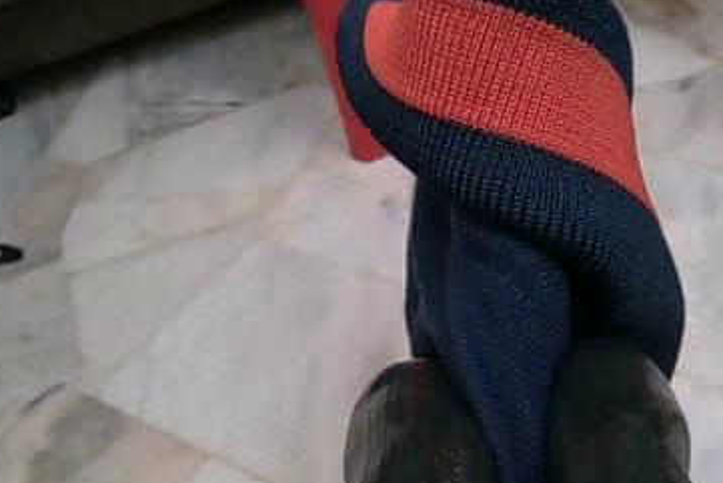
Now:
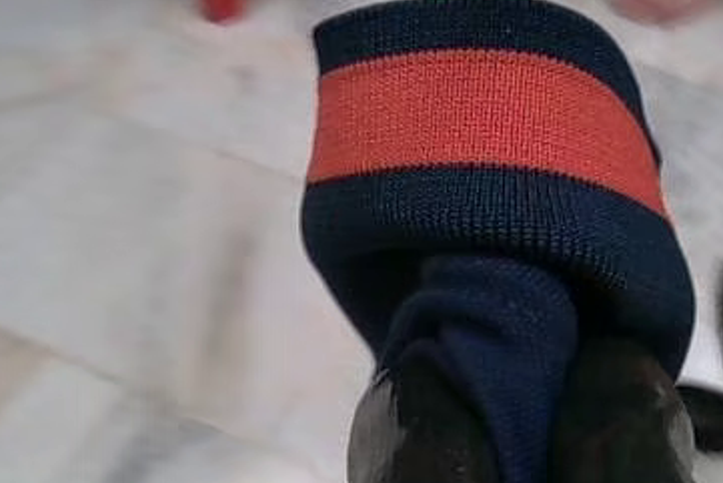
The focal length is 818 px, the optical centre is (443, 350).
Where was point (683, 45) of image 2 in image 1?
out of view
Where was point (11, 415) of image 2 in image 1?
out of view
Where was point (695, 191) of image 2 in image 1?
out of view
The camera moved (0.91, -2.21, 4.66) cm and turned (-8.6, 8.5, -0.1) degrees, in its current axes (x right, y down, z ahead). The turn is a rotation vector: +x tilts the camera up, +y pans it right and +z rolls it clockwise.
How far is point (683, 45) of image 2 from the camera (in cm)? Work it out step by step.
Same point in image 1: out of view, so can't triangulate
Depth by eye ~ 105.0 cm
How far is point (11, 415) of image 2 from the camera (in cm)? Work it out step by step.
Same point in image 1: out of view, so can't triangulate
Depth by eye ~ 92.2 cm
